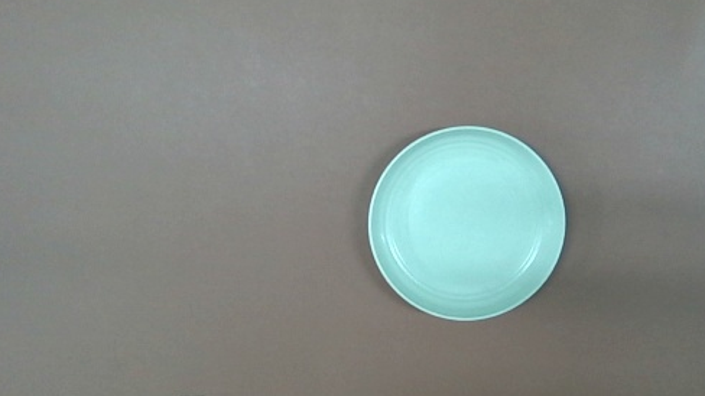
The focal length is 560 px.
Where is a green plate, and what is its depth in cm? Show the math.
Pixel: (468, 223)
Edge pixels: (396, 293), (535, 154)
Span in pixels = √((535 - 396)² + (293 - 154)²) = 197 px
Physical span ≈ 20.0 cm
Depth = focal length × physical span / span in pixels = 560 × 20.0 / 197 = 56.9 cm
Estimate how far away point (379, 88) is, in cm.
57.5
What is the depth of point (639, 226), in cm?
59.4
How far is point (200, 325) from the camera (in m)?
0.611
